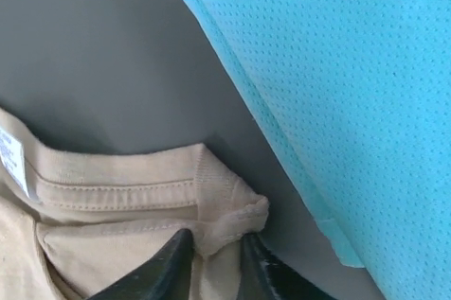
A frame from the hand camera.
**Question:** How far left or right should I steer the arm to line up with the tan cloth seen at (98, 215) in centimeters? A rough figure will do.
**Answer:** left by 5

